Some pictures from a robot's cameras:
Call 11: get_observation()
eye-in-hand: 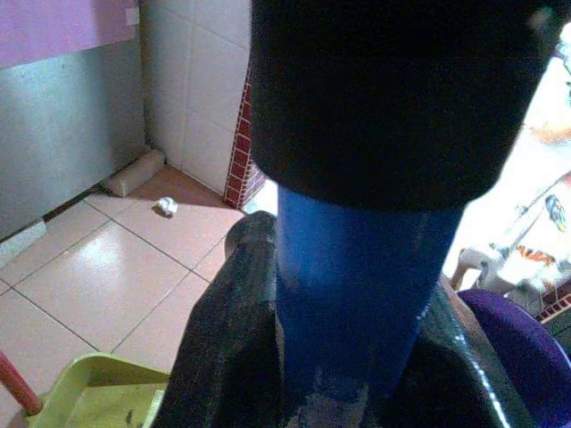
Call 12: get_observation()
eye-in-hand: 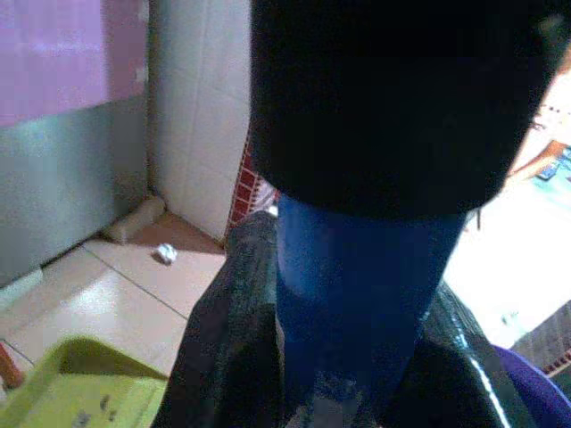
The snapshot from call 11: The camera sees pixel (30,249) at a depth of 90.5 centimeters.
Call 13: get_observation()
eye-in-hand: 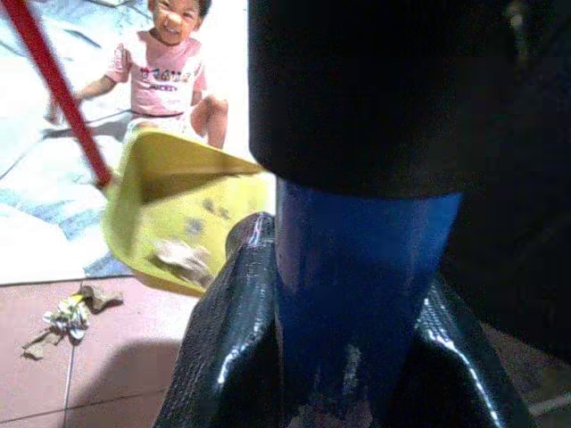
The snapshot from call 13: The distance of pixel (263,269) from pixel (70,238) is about 102.3 centimeters.
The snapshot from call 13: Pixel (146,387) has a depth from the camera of 74.8 centimeters.
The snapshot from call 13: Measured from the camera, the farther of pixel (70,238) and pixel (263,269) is pixel (70,238).
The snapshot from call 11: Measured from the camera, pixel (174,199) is 114.0 centimeters away.
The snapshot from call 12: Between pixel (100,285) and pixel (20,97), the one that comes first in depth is pixel (20,97).
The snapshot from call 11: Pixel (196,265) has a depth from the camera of 98.8 centimeters.
